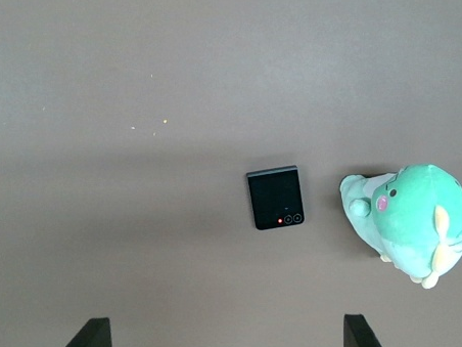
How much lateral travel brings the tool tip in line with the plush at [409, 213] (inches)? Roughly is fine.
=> 7 to the right
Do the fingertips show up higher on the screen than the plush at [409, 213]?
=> no
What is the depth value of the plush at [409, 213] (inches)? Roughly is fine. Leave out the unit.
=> 15
